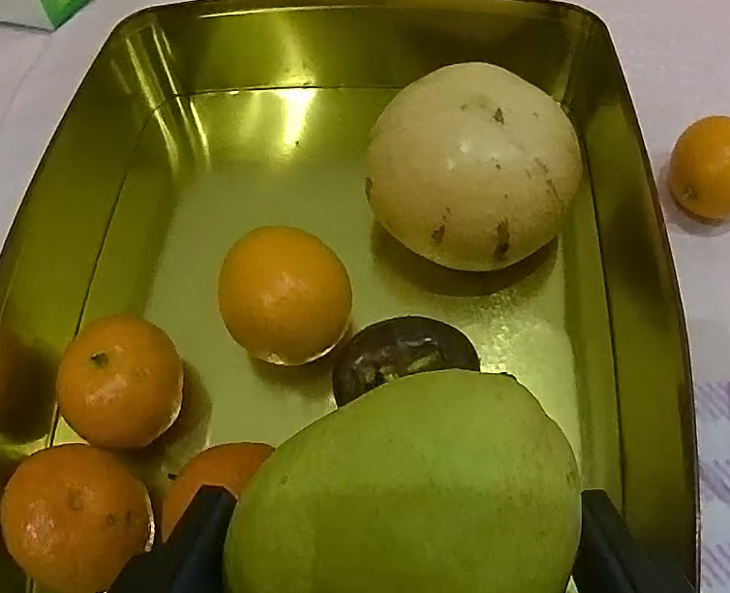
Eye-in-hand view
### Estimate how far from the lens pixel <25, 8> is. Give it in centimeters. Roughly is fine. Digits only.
27

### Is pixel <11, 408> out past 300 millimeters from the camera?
no

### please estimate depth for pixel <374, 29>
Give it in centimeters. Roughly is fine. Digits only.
20

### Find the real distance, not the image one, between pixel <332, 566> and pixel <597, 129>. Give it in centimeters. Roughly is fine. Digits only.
16

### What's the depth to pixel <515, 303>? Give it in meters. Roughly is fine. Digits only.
0.18

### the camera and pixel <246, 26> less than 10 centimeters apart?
no

